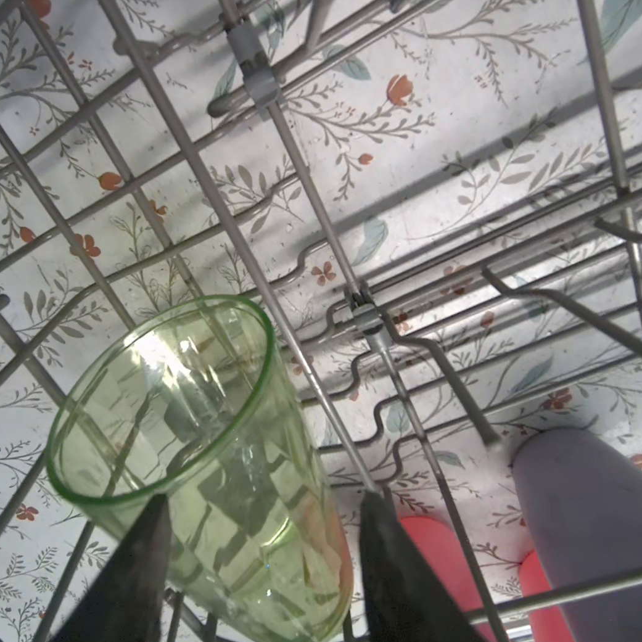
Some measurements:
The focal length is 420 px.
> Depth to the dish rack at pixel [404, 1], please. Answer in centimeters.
16.5 cm
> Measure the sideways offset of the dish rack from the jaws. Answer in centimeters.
5.7 cm to the right
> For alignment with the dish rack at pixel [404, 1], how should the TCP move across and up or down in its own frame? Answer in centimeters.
5.7 cm to the right; 10.6 cm up
